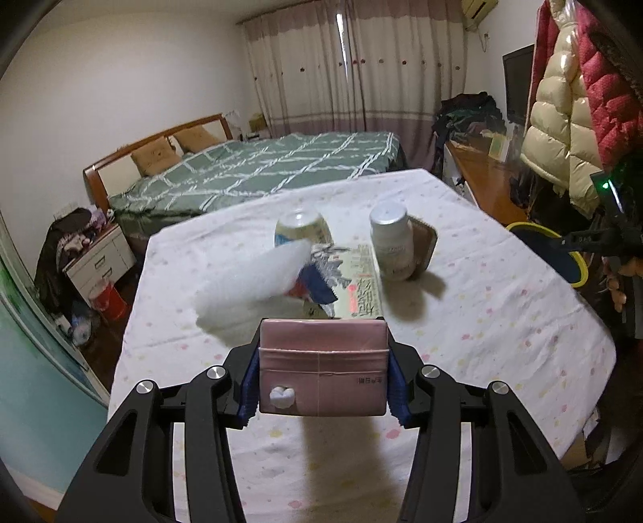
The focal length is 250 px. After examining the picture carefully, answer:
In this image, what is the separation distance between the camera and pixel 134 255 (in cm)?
159.6

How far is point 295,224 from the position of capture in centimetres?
31.5

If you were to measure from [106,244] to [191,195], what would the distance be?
0.889 m

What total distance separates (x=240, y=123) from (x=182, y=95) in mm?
1062

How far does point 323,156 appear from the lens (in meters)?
1.497

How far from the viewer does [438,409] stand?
5.7 cm

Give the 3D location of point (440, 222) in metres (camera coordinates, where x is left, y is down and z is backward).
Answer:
(-0.207, -0.072, -0.382)

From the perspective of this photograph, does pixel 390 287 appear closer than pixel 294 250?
No

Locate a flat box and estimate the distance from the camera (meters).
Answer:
[362,286], 0.242 meters

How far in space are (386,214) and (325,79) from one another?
10.705ft

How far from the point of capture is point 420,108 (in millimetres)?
2370

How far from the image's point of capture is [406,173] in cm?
52.9

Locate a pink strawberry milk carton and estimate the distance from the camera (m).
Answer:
[322,368], 0.087 m

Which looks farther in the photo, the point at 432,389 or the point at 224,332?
the point at 224,332

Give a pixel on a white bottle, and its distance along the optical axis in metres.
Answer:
(392,241), 0.246 metres

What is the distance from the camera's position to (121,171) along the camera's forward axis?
1.580m

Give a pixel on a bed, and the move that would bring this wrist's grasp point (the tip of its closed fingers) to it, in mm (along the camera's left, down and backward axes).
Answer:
[261,169], offset (368, -651, -1359)

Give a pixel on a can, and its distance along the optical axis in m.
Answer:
[302, 231], 0.312 m

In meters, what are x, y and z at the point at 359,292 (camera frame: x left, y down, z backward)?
(-0.040, 0.027, -0.235)

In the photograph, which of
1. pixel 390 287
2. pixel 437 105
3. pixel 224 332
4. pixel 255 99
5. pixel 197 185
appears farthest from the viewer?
pixel 255 99

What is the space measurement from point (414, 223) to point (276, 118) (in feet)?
11.523

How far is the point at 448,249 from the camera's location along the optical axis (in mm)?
322

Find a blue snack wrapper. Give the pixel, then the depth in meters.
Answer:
(318, 284), 0.209 meters
